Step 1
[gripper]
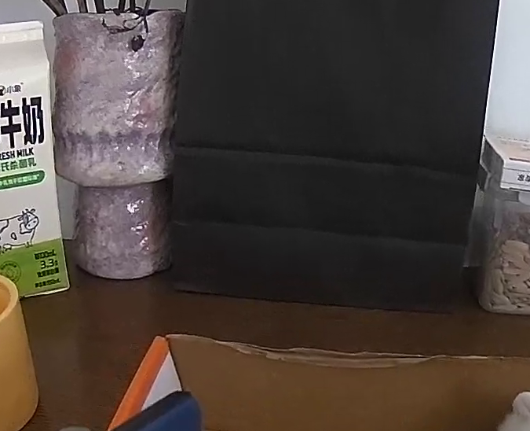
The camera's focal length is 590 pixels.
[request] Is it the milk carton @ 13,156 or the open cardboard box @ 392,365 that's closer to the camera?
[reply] The open cardboard box, by the look of it.
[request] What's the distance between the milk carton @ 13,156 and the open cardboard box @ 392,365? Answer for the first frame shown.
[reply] Estimated: 13.6 inches.
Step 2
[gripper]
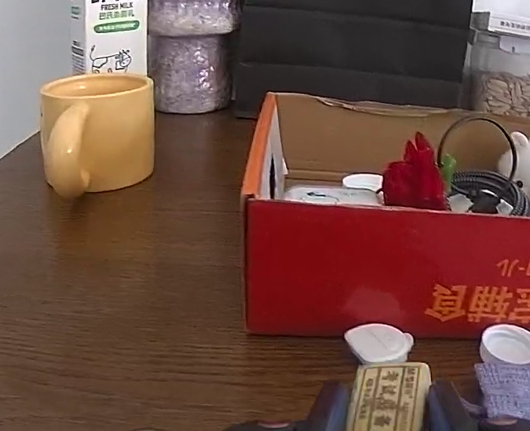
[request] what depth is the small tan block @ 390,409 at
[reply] It's about 5.2 inches away.
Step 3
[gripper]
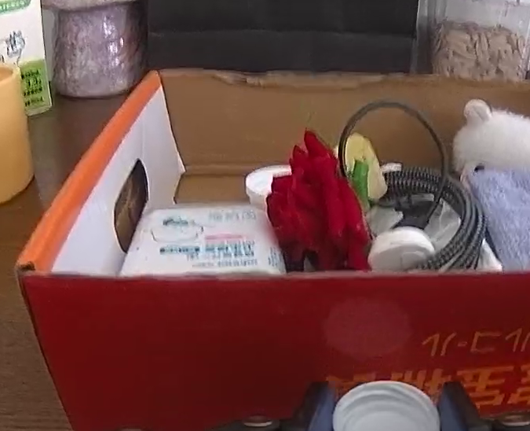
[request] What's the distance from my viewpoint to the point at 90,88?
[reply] Somewhere near 22.3 inches.
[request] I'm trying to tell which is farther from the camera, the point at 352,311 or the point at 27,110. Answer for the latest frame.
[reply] The point at 27,110, by depth.
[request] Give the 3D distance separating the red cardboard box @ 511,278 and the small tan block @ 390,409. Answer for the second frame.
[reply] roughly 6.0 inches
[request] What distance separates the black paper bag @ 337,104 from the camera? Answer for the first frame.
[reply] That's 18.2 inches.
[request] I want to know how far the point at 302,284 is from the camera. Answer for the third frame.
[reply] Somewhere near 6.0 inches.
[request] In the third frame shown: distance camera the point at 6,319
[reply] The point at 6,319 sits about 10.0 inches away.
